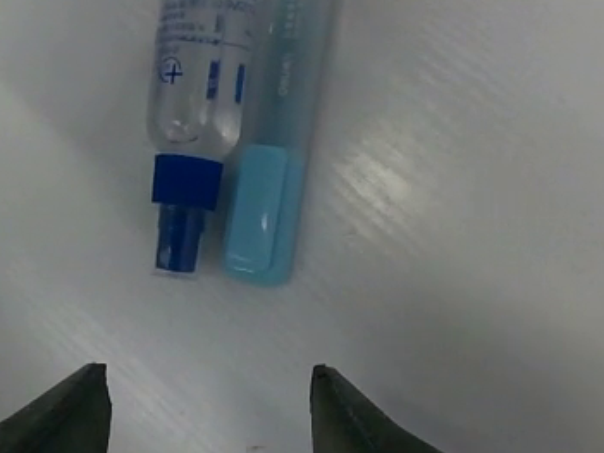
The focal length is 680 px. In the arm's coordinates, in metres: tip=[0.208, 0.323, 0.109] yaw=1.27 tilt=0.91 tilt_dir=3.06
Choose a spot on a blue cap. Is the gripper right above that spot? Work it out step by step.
Blue cap: at (186, 181)
Going straight down, the gripper lands at: (289, 354)
Gap right in the picture ≈ -0.028 m
Gap up in the picture ≈ 0.057 m
Picture right, in the arm's axes = (cos(yaw), sin(yaw)) = (cos(1.27), sin(1.27)) = (0.296, 0.955)
Picture up, in the arm's axes = (-sin(yaw), cos(yaw)) = (-0.955, 0.296)
Move = gap right · picture right + gap up · picture up = -0.028 · (0.296, 0.955) + 0.057 · (-0.955, 0.296) = (-0.063, -0.010) m
Target = tip + move = (0.208, 0.323) + (-0.063, -0.010) = (0.145, 0.313) m
Distance to move = √((-0.063)² + (-0.010)²) = 0.064 m
Lined up (within 0.02 m)? 0.064 ≥ 0.02, so no
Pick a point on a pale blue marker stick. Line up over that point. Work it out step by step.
Pale blue marker stick: at (274, 111)
Going straight down, the gripper lands at: (289, 354)
Gap right in the picture ≈ -0.001 m
Gap up in the picture ≈ 0.080 m
Picture right, in the arm's axes = (cos(yaw), sin(yaw)) = (cos(1.27), sin(1.27)) = (0.296, 0.955)
Picture up, in the arm's axes = (-sin(yaw), cos(yaw)) = (-0.955, 0.296)
Move = gap right · picture right + gap up · picture up = -0.001 · (0.296, 0.955) + 0.080 · (-0.955, 0.296) = (-0.077, 0.023) m
Target = tip + move = (0.208, 0.323) + (-0.077, 0.023) = (0.131, 0.346) m
Distance to move = √((-0.077)² + 0.023²) = 0.080 m
Lined up before moving (within 0.02 m)? 0.080 ≥ 0.02, so no
